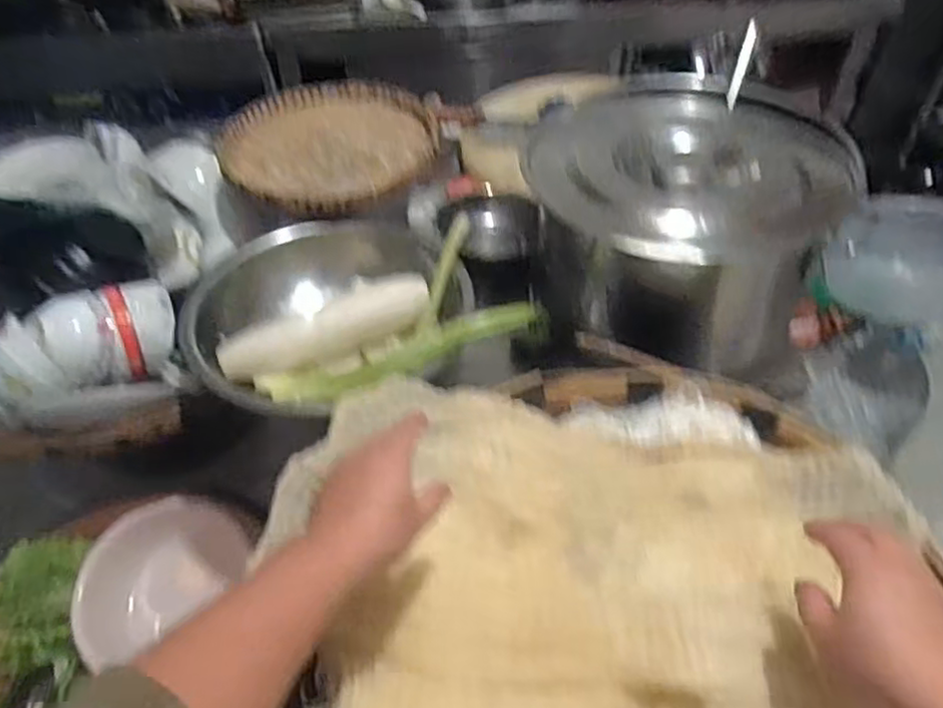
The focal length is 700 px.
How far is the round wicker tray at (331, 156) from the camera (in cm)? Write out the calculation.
Edges: (218, 163), (442, 136)
Actual span ≈ 31.4 cm
Span in the image = √((442 - 218)² + (163 - 136)²) = 226 px
Distance = focal length × actual span / span in the image = 700 × 31.4 / 226 = 97.3 cm
